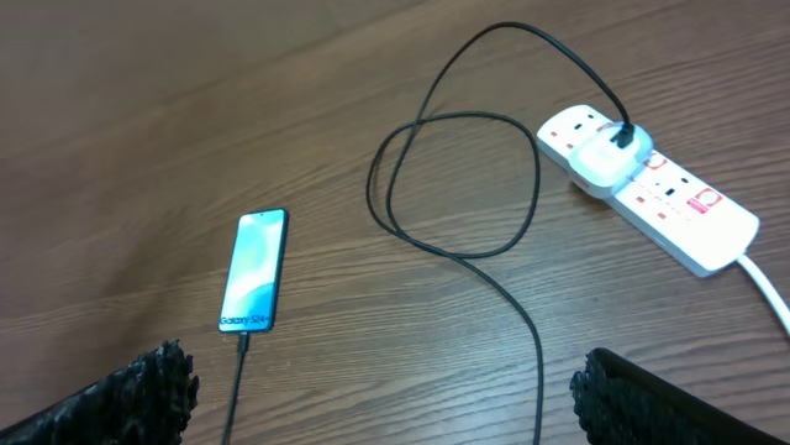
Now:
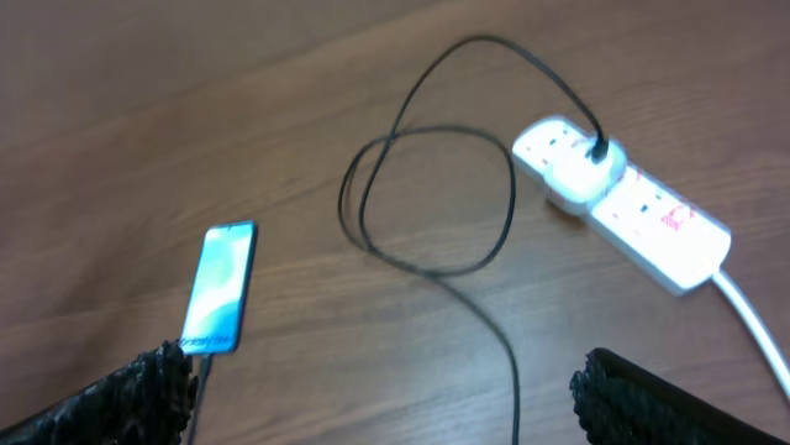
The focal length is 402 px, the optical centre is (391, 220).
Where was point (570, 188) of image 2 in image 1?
[595, 172]
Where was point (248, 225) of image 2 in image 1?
[280, 211]
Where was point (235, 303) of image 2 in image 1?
[269, 284]
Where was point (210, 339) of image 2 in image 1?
[247, 318]
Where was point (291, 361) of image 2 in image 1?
[325, 338]
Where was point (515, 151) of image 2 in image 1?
[540, 136]
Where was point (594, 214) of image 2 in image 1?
[619, 197]
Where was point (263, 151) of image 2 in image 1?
[292, 139]
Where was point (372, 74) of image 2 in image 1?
[397, 61]
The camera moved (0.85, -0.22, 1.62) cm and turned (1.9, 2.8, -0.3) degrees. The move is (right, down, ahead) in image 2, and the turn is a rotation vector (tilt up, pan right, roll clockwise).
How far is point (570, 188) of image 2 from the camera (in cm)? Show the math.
Same point in image 1: (595, 172)
Lens distortion: small
Corrected for the turn = (595, 172) rotated by (-1.9, -2.8, 0.3) degrees = (570, 187)
Shift in y = 187 - 188 = -1 px, too small to triangulate
Estimated depth ≈ 35.3 cm
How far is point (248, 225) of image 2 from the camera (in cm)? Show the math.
Same point in image 1: (280, 211)
Lens distortion: small
Corrected for the turn = (280, 211) rotated by (-1.9, -2.8, 0.3) degrees = (259, 224)
Shift in x = 259 - 248 = 11 px
Pixels from centre = 259 - 391 = -132 px
Depth = (focal length · move right - pixels from centre · move ahead) / shift = (402 · 0.85 - (-132) · 1.62) / 11 = (341.7 - (-213.84)) / 11 = 555.54 / 11 = 50.5 cm
